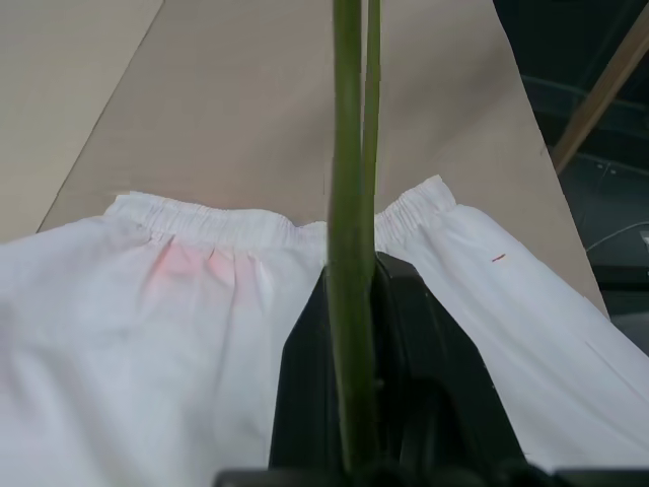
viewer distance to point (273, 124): 34 centimeters.
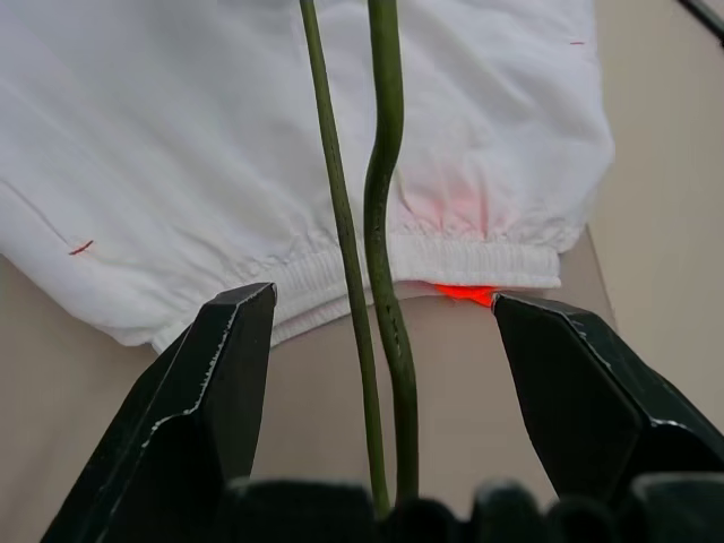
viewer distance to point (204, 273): 20 centimeters.
